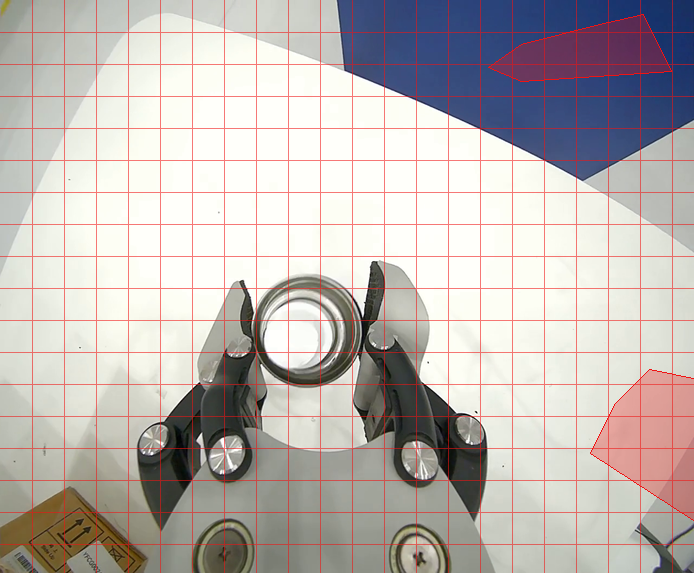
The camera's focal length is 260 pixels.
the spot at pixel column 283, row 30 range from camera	38 inches.
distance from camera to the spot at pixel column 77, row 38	43 inches.
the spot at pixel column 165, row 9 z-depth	41 inches.
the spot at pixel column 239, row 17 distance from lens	39 inches.
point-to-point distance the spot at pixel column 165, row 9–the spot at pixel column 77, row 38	20 inches.
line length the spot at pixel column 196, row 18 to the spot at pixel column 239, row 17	8 inches.
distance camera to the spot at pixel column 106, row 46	42 inches.
